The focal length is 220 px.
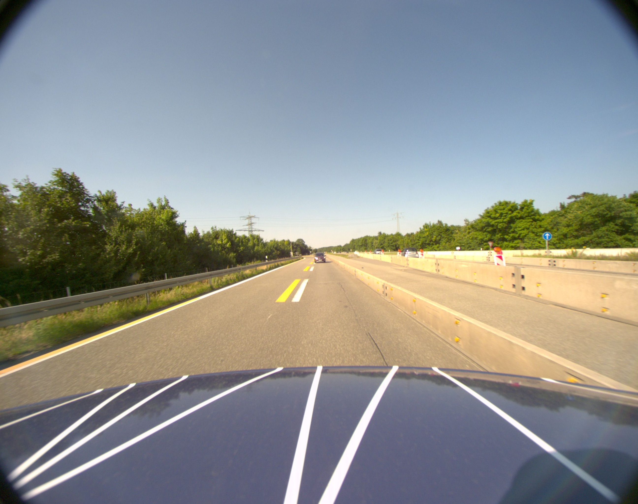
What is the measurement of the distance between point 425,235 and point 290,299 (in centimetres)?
5685

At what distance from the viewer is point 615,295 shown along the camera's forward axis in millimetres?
4253

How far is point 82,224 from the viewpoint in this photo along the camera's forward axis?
10211mm

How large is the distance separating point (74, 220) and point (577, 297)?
18281 mm

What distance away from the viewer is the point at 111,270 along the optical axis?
28.7 ft

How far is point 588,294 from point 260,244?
4113 centimetres

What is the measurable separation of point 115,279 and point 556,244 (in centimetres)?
4656

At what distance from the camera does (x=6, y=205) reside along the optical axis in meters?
7.60

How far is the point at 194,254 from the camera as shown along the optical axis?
1995 centimetres

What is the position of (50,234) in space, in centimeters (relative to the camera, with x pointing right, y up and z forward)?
(-1085, 82, 903)

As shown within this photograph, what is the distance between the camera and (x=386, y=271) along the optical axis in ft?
55.0

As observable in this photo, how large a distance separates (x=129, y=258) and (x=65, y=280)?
3323mm

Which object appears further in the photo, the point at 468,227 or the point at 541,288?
the point at 468,227

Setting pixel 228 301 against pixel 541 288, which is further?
pixel 228 301

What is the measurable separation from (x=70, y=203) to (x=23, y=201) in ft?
4.13

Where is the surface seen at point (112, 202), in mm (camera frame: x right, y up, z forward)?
(-10835, 2711, 11710)

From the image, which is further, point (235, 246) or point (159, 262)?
point (235, 246)

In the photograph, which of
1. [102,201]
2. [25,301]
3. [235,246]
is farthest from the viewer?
[235,246]

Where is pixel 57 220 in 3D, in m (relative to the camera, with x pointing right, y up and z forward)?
(-11.18, 1.44, 9.54)

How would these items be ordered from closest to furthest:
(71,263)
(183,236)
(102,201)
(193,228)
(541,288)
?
1. (541,288)
2. (71,263)
3. (102,201)
4. (183,236)
5. (193,228)

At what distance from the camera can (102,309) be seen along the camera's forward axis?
5.43 m

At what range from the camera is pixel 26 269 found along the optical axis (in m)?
6.81

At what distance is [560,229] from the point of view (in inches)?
1305
